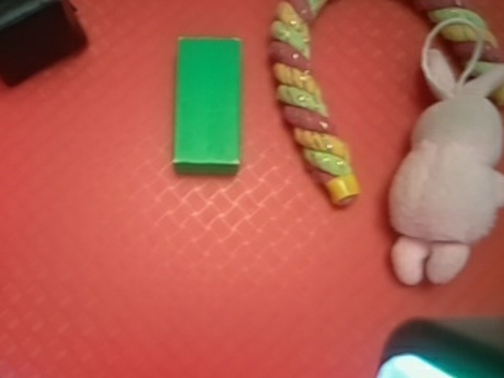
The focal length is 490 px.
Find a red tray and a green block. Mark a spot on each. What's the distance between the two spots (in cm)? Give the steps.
Red tray: at (183, 330), depth ≈ 20.8 cm
Green block: at (208, 85), depth ≈ 21.0 cm
Gap in the image plane ≈ 10.7 cm
Depth gap = 21.0 − 20.8 = 0.2 cm
Total distance = √(gap in the image plane² + depth gap²) = √(10.7² + 0.2²) = 10.7 cm
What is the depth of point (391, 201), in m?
0.20
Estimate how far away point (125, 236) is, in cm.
21.6
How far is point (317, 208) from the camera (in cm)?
21.6
